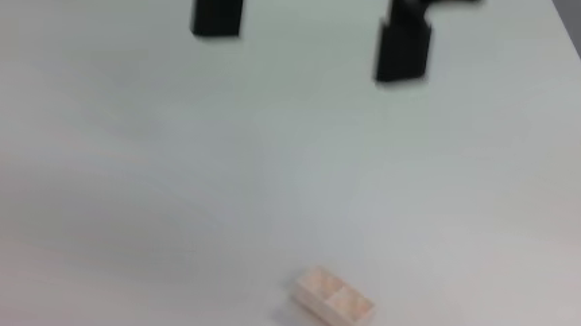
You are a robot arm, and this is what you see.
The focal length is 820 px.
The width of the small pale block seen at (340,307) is 1.7 centimeters.
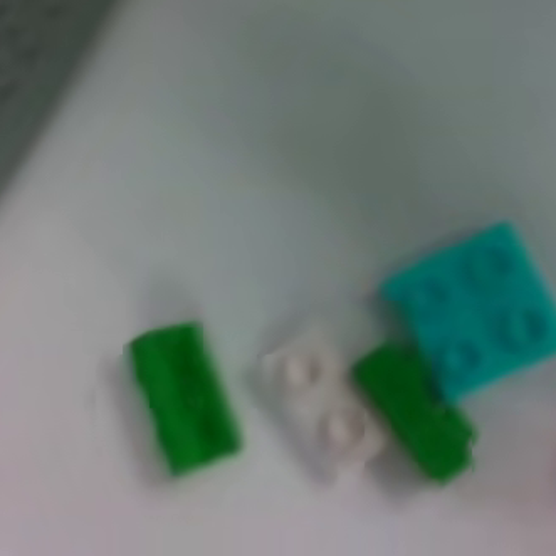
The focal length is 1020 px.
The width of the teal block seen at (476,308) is 3.0 centimeters.
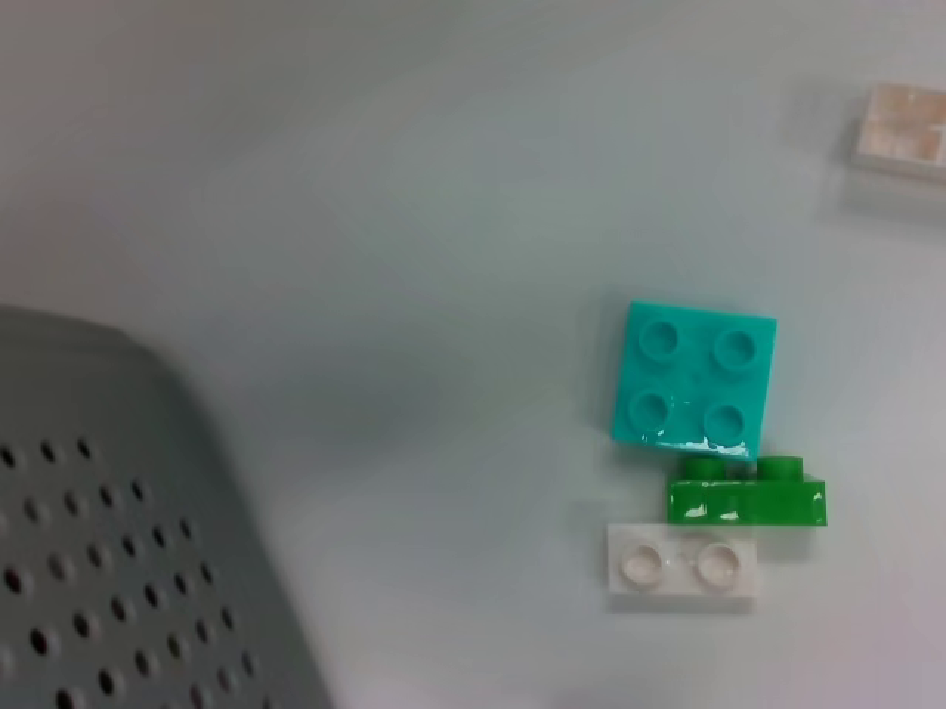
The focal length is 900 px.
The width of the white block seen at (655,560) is 1.5 centimeters.
